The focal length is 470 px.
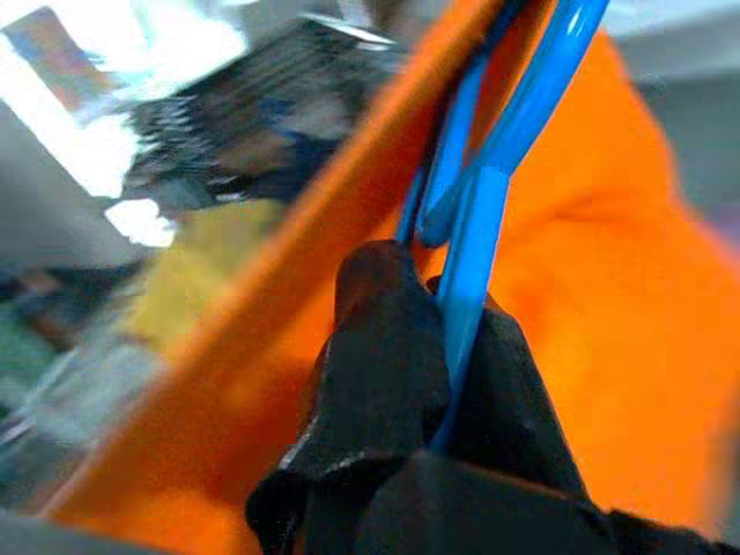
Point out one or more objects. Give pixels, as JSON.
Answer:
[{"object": "blue hanger", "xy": [490, 172]}]

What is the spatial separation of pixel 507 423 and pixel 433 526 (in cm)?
1.5

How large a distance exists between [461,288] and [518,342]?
12mm

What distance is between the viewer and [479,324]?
6.8cm

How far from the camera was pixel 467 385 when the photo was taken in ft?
0.213

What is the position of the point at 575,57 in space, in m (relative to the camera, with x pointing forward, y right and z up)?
(0.067, 0.030, 0.031)

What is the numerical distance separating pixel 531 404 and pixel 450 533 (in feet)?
0.062

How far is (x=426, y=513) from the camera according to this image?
5.5 cm

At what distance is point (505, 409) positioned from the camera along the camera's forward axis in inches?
2.37

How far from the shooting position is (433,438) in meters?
0.063

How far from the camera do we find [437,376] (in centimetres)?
5.8

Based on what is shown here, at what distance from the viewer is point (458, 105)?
0.089 metres

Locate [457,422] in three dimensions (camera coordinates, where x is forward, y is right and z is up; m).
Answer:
(0.064, 0.012, -0.021)

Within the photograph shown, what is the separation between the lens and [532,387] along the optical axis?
0.206ft

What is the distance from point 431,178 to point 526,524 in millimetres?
58
